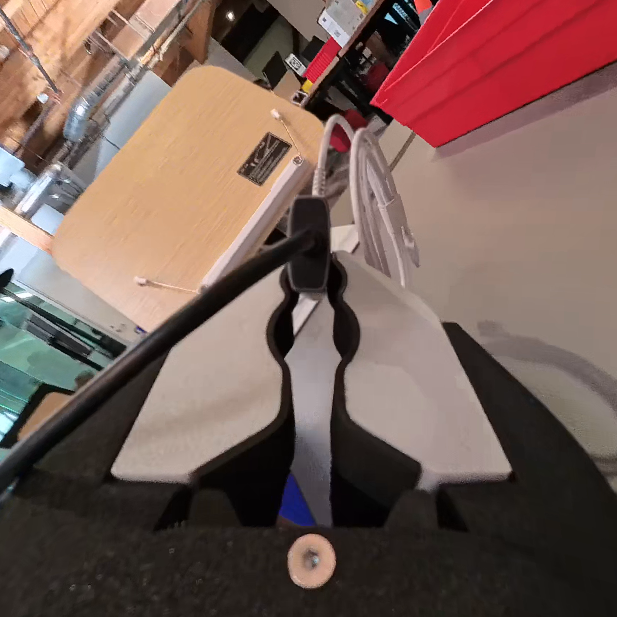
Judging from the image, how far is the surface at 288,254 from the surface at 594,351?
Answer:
0.177 metres or so.
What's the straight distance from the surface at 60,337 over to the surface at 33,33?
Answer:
4.386 metres
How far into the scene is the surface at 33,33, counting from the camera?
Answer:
Close to 4.238 metres.
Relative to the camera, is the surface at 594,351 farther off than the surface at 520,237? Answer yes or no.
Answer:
no
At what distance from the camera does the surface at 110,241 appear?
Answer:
0.491 metres.
